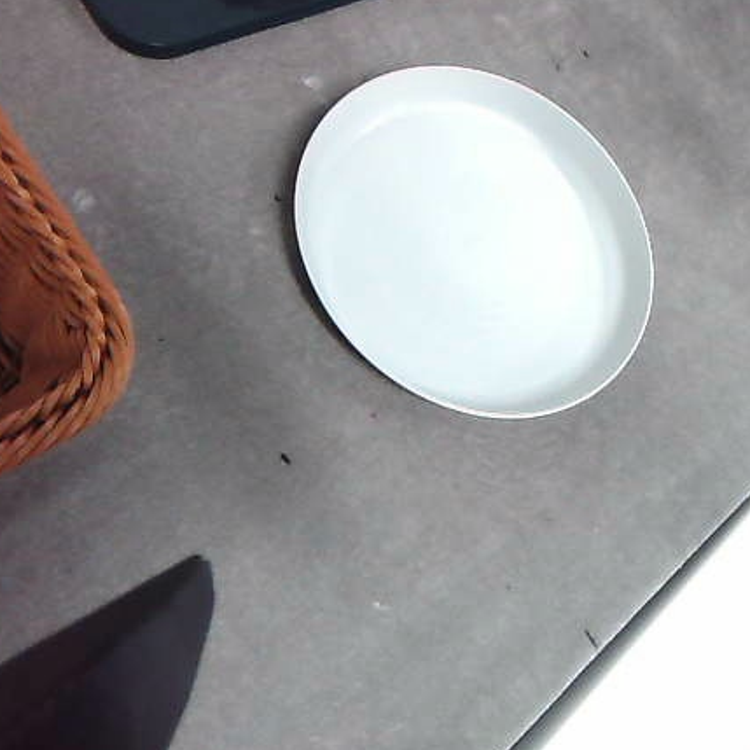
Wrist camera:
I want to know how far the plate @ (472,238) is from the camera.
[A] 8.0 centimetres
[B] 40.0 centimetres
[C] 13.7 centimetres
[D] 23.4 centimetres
B

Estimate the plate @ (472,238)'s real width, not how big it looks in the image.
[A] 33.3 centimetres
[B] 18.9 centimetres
B

